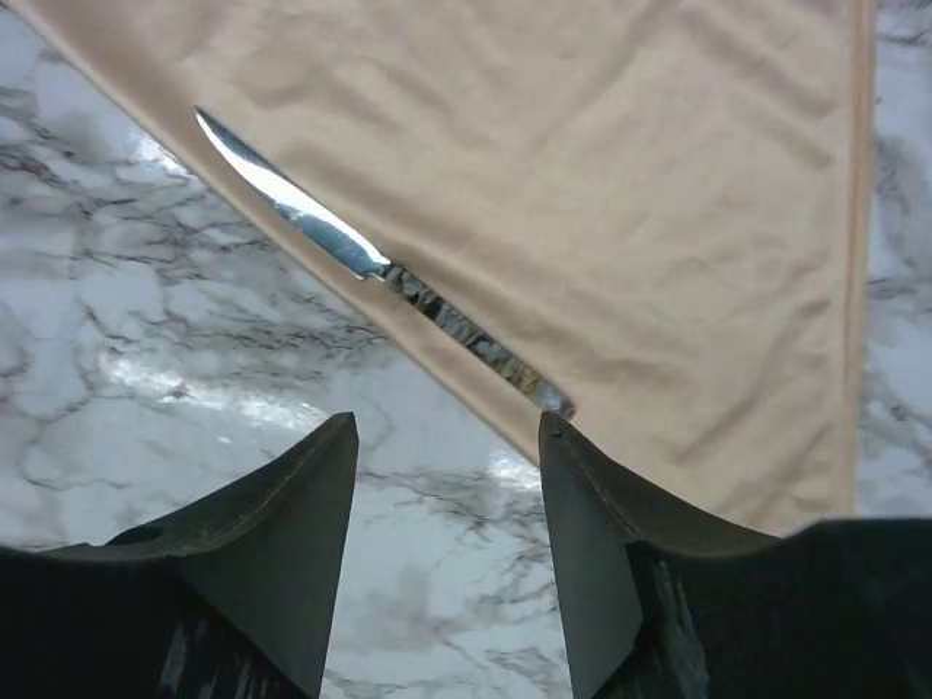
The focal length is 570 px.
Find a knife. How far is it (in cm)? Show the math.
Pixel: (341, 241)
Opposite edges: (207, 137), (568, 418)
Apparent size = √((568 − 207)² + (418 − 137)²) = 457 px
Actual size ≈ 22.6 cm
Depth = focal length × actual size ÷ apparent size = 570 × 22.6 ÷ 457 = 28.2 cm
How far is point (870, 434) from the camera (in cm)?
30.6
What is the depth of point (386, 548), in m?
0.307
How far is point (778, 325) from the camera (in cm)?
29.6
